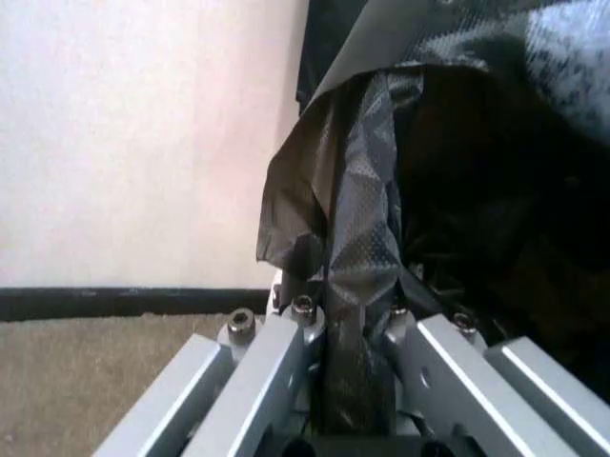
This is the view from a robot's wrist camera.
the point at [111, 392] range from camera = 18.2 in.
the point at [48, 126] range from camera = 13.8 in.
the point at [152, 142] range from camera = 15.2 in.
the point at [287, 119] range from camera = 16.2 in.
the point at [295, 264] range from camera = 4.3 in.
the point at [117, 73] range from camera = 13.3 in.
